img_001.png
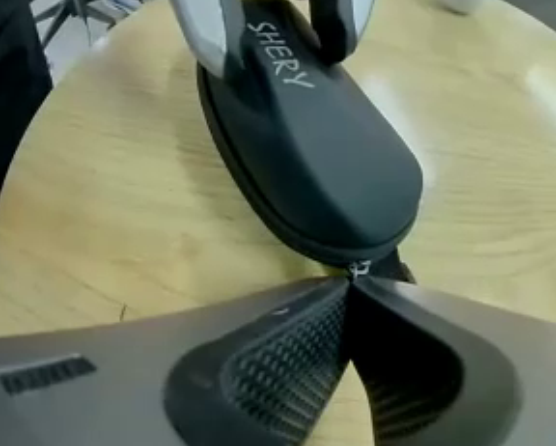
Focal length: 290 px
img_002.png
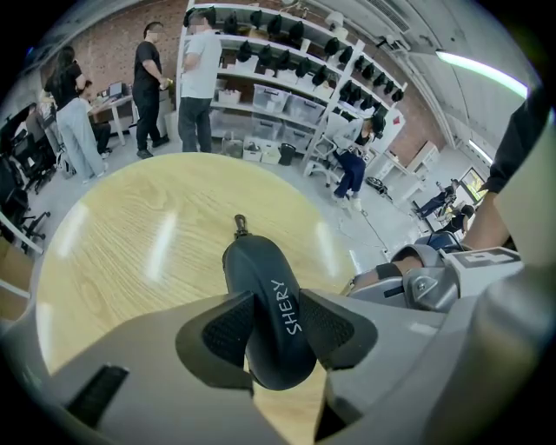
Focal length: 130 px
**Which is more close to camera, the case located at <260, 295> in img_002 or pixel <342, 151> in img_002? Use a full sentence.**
Of pixel <342, 151> in img_002 and the case located at <260, 295> in img_002, the one nearer the lens is the case located at <260, 295> in img_002.

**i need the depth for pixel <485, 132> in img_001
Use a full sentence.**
Looking through the camera, pixel <485, 132> in img_001 is about 157 mm away.

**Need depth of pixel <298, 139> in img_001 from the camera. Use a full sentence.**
The distance between the lens and pixel <298, 139> in img_001 is 93 mm.

